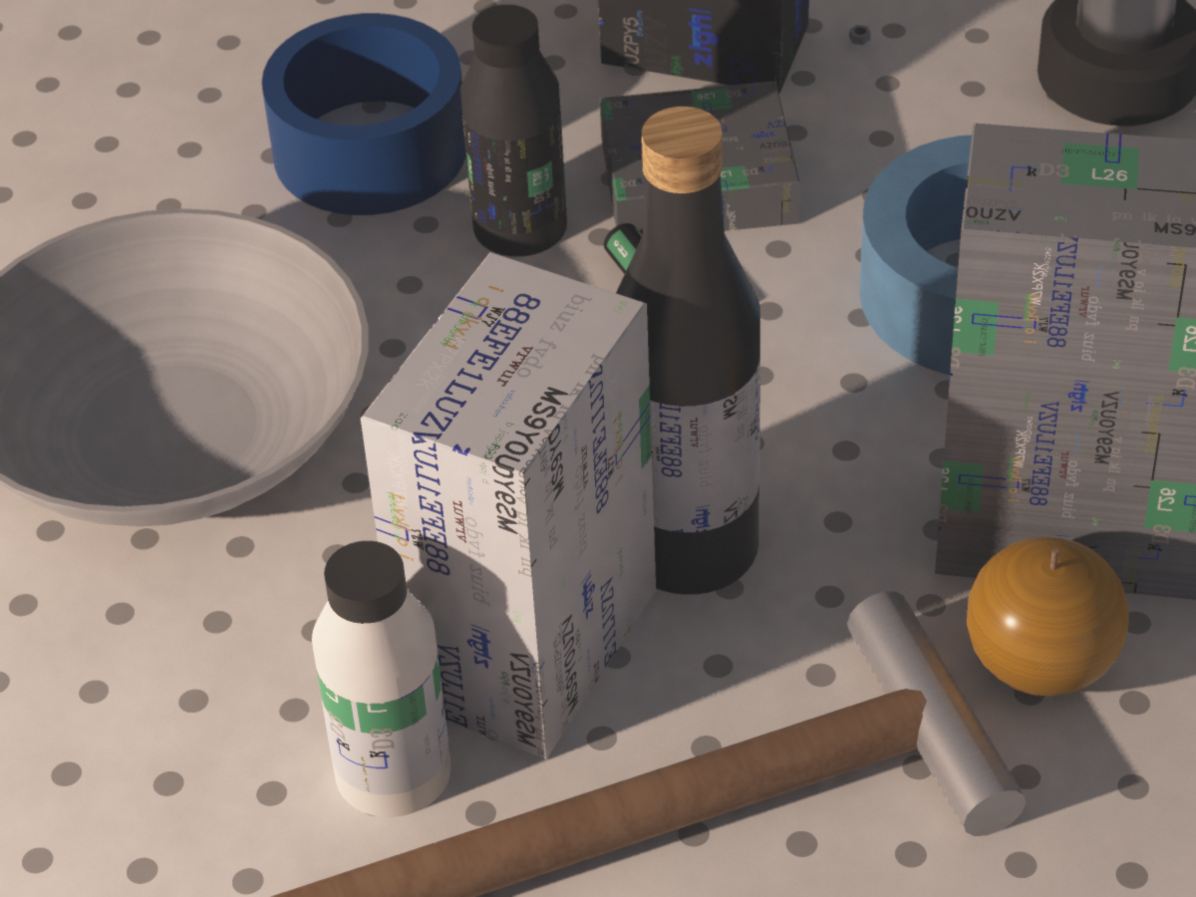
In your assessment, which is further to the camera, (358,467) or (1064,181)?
(358,467)

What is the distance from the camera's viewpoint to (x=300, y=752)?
1158 mm

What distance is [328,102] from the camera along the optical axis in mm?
1433

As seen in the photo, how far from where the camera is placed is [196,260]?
1.318 m

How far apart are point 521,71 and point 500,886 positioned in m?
0.390

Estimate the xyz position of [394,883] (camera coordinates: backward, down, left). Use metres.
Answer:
(-1.083, 0.166, 0.078)

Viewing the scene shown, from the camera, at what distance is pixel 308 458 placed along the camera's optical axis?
122.8 cm

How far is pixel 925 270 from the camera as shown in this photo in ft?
4.172

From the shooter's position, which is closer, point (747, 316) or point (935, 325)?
point (747, 316)

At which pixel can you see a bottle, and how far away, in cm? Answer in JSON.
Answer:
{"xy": [697, 361], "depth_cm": 110.8}

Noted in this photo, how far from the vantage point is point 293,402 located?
4.212ft

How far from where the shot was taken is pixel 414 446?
1.047m

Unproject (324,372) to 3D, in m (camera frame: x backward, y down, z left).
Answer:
(-1.279, -0.034, 0.123)

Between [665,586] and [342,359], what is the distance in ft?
0.604

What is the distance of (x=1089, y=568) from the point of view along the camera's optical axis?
1135mm

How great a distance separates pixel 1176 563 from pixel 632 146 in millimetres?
350

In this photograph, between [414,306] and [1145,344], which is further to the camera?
[414,306]

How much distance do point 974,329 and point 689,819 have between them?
0.726 ft
